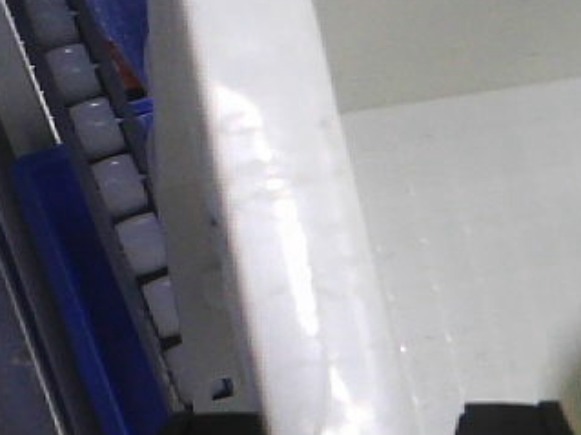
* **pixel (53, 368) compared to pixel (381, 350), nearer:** Pixel (381, 350)
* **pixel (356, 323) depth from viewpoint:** 9.1 cm
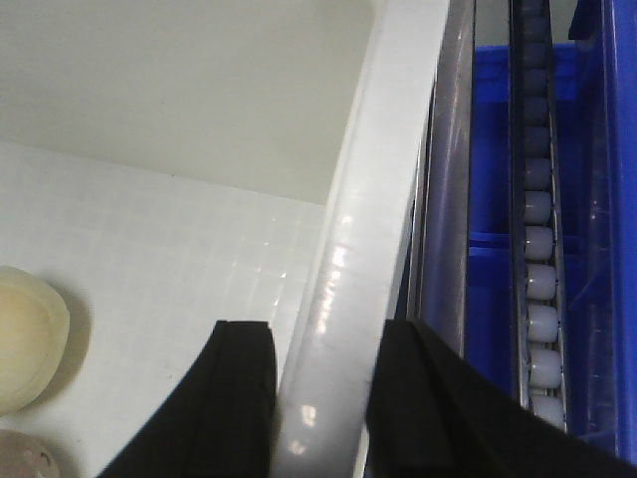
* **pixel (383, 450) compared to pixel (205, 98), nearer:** Pixel (383, 450)
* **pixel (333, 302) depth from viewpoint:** 9.9 cm
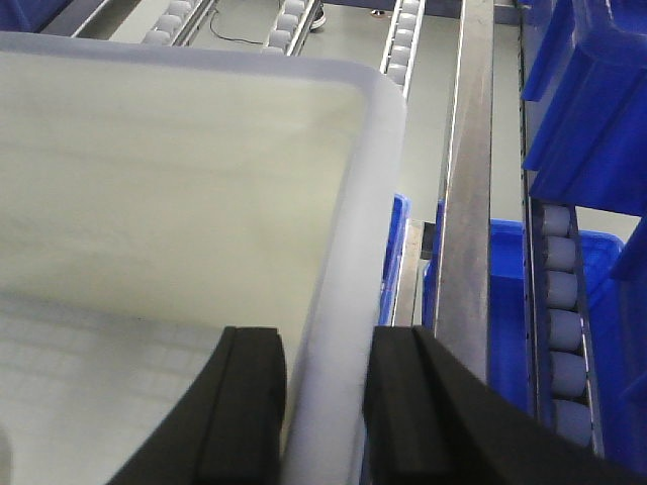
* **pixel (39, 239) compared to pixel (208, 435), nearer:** Pixel (208, 435)
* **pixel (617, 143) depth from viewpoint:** 38.3 cm
